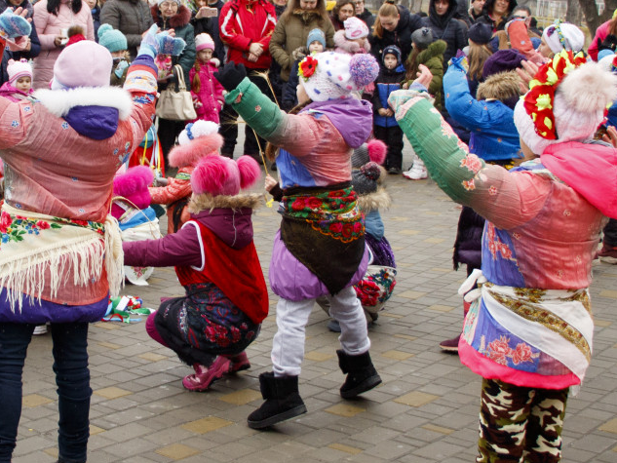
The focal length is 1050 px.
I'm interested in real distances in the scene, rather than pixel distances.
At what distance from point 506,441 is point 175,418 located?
6.73 feet

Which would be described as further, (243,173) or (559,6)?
(559,6)

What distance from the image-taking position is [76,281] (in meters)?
4.11

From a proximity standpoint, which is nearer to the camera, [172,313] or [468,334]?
[468,334]

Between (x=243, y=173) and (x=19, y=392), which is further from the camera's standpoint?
(x=243, y=173)

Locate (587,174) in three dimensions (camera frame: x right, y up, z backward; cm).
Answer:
(93, 19, -368)

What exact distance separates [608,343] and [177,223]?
3087mm

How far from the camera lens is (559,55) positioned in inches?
149

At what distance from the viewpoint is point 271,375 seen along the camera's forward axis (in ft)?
17.0

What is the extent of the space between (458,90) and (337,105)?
0.64 metres

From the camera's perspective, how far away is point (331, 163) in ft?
17.1

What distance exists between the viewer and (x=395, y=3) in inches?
502

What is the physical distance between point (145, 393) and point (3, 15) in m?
2.36

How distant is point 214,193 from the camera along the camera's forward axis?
552cm

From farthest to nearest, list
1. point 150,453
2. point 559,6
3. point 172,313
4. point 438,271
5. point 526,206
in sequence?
point 559,6 → point 438,271 → point 172,313 → point 150,453 → point 526,206

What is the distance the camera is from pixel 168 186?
653cm

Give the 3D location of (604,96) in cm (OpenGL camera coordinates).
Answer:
(99, 46, -367)

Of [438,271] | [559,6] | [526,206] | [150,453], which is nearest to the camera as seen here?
[526,206]

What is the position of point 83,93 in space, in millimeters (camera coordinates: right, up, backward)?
(-886, 545, -4055)

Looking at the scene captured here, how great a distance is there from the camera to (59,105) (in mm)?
4020

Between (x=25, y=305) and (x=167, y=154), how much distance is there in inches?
282

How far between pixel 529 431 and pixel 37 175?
2.08 metres

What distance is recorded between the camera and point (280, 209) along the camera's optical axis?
18.1ft
